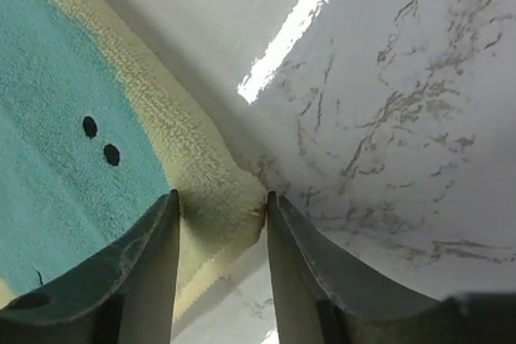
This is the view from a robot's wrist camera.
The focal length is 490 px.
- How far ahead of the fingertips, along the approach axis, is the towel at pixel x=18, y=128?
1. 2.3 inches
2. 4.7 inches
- 1.
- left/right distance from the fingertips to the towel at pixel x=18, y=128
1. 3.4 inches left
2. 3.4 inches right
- 1.
